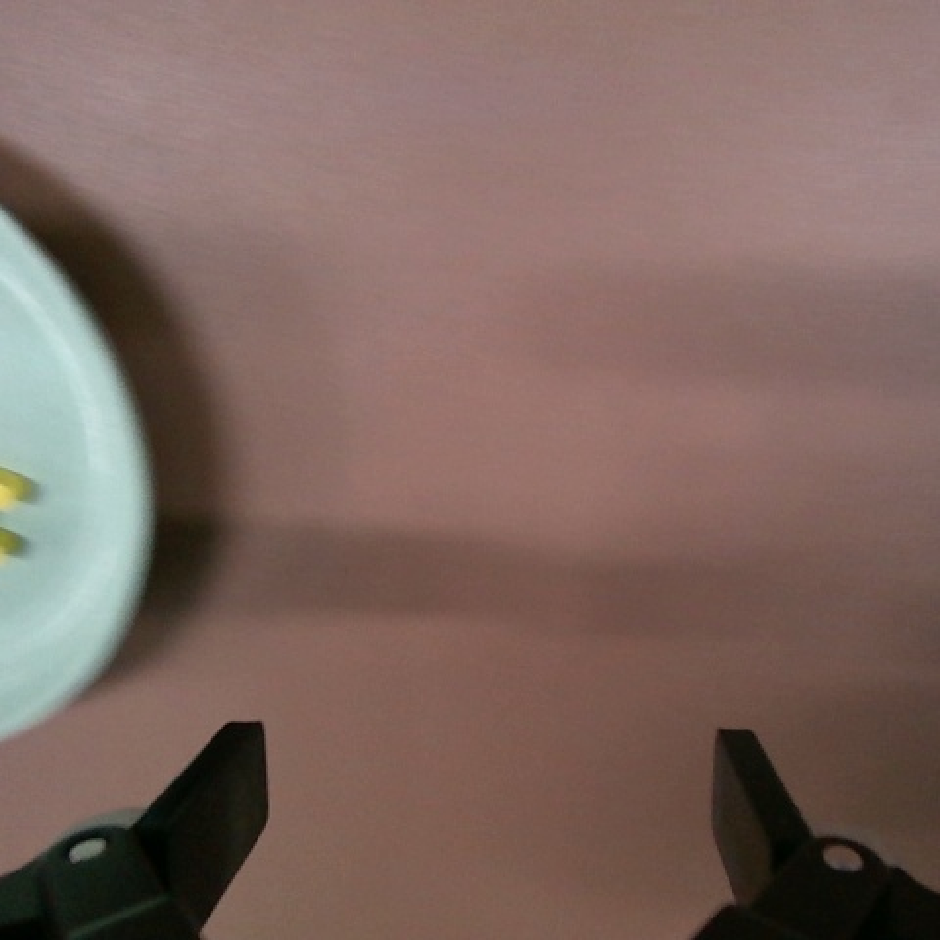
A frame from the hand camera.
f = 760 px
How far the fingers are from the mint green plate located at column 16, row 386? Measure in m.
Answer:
Right now, the mint green plate is 0.181 m from the gripper tips.
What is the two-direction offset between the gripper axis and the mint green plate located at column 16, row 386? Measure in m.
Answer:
The sideways and vertical offset from the gripper's axis to the mint green plate located at column 16, row 386 is 0.146 m to the left and 0.084 m up.
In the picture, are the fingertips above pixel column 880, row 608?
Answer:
No.
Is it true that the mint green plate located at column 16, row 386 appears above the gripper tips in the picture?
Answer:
Yes.
